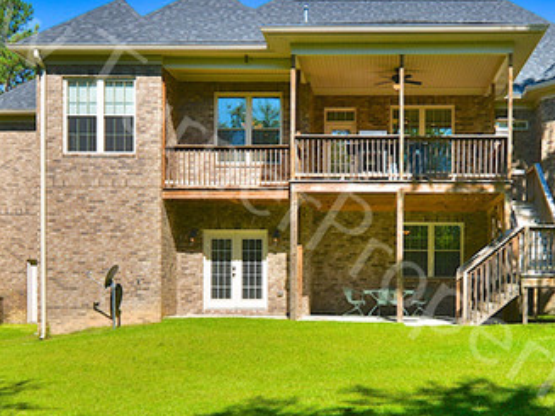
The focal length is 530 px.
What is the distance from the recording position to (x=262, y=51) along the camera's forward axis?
14265mm

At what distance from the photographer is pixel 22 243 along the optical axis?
16.3 m

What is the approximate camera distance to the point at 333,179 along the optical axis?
1333 centimetres

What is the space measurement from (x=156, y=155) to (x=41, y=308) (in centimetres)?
465

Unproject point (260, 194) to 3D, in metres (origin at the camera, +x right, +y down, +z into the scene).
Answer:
(-0.38, -0.34, 14.20)

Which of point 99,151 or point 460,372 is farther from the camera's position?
point 99,151

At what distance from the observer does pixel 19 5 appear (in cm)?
3660

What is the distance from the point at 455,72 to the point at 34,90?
12411 mm

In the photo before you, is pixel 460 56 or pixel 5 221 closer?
pixel 460 56

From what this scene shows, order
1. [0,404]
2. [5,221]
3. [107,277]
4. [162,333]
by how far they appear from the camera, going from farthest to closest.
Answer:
[5,221], [107,277], [162,333], [0,404]

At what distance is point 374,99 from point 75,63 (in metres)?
8.21

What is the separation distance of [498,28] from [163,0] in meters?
10.4

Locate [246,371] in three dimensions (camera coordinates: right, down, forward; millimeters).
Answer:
(-425, 2399, 7823)

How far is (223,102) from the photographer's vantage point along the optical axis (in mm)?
15655

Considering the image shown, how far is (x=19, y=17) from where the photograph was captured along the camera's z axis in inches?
1448

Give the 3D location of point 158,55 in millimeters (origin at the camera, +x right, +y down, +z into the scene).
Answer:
(-2970, -3906, 14586)

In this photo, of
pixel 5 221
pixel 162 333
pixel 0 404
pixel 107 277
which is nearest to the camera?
pixel 0 404

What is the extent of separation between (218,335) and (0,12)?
108 ft

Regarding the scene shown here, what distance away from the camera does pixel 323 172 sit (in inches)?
538

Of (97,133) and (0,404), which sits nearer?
(0,404)

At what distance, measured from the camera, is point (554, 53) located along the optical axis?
16.3m

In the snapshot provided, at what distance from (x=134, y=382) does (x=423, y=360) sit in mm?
4225

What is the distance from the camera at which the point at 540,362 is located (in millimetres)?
7243
